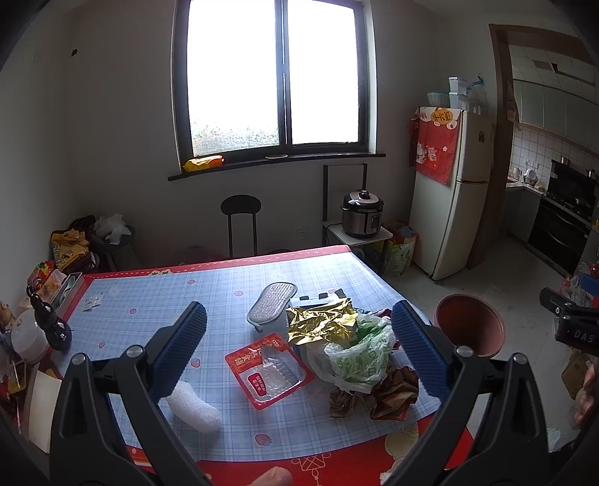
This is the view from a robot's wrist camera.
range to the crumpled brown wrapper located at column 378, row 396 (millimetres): 325
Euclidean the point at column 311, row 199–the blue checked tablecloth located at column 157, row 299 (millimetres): 1287
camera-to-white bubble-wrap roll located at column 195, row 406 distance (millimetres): 282
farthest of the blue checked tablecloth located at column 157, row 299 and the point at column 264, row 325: blue checked tablecloth located at column 157, row 299
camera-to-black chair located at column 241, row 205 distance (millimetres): 1323
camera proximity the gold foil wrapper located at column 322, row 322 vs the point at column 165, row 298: gold foil wrapper located at column 322, row 322
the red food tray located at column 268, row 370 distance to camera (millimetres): 393
